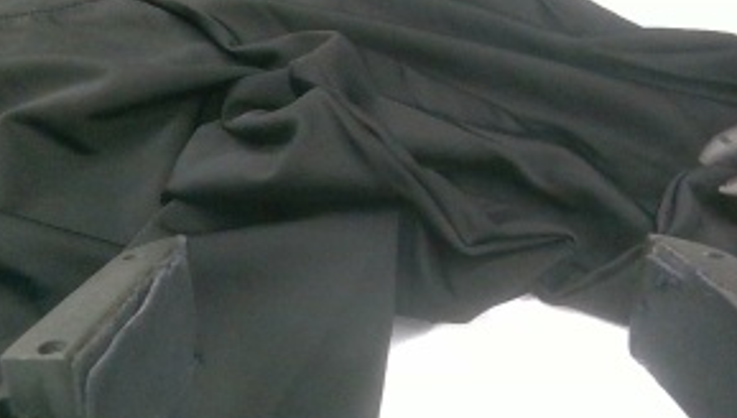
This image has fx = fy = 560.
Order point (299, 113) and point (409, 383) by distance to the camera: which is closest?
Answer:
point (409, 383)
Order point (496, 36) and point (8, 406) by distance to the camera: which is closest?
Answer:
point (8, 406)
Order point (422, 151) and point (218, 375) by distance to the camera: which is closest?
Answer:
point (218, 375)
What's the length of the vector from point (422, 151) to point (218, 375) (centimetres)? Leave out the unit.
Answer:
10.6
